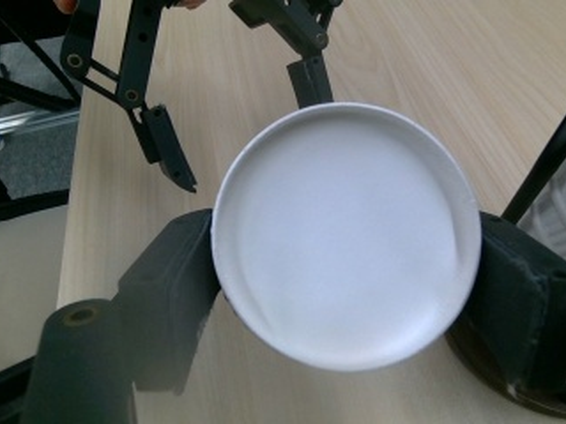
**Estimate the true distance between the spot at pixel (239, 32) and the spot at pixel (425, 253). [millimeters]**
It comes to 356 mm.

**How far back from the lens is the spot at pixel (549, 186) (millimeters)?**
The depth is 128 mm.

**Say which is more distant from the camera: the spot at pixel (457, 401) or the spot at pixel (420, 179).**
Looks like the spot at pixel (457, 401).

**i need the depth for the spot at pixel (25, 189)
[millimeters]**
It's 1158 mm away.

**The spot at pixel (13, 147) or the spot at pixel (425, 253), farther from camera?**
The spot at pixel (13, 147) sits farther back.

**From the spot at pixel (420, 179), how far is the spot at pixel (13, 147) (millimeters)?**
1495 mm or so.

